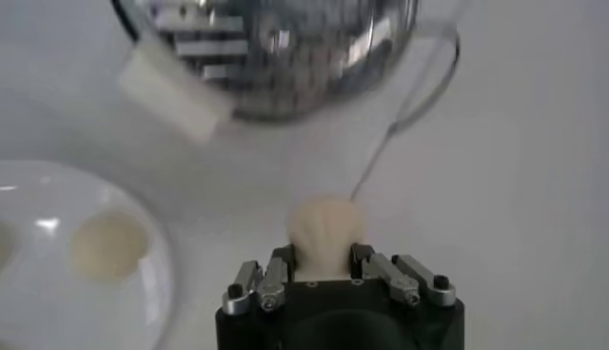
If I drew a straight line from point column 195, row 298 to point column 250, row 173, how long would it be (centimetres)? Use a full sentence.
The distance from point column 195, row 298 to point column 250, row 173 is 20.4 centimetres.

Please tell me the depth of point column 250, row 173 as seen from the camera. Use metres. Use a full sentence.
Point column 250, row 173 sits 0.493 metres from the camera.

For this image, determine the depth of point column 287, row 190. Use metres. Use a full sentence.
From the viewpoint of this photo, point column 287, row 190 is 0.525 metres away.

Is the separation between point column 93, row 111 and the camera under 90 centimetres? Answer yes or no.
yes

